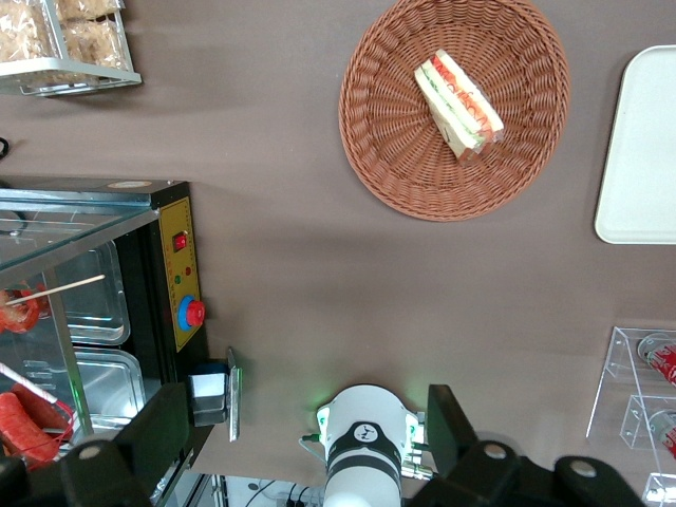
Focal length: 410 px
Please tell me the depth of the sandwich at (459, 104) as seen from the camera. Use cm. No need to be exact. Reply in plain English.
Roughly 49 centimeters from the viewpoint.
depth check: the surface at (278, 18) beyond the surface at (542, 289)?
nope
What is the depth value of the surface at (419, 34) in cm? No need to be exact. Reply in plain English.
Roughly 54 centimeters.
